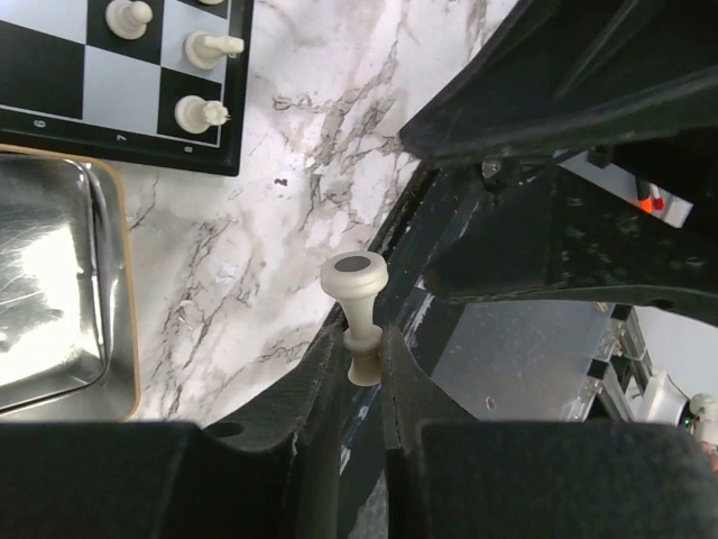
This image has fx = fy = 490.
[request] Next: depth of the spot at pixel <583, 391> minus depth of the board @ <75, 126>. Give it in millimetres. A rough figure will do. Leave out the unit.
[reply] 547
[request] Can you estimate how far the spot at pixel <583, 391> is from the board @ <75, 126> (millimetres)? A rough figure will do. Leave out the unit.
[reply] 778
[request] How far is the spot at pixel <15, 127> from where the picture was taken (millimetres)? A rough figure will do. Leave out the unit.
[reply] 203
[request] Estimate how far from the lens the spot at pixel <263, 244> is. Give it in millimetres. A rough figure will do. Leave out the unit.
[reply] 311
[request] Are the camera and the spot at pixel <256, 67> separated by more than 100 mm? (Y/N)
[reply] Y
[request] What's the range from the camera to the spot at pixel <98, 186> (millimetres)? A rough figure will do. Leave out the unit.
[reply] 233
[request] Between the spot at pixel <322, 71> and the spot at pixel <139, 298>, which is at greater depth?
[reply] spot at pixel <322, 71>
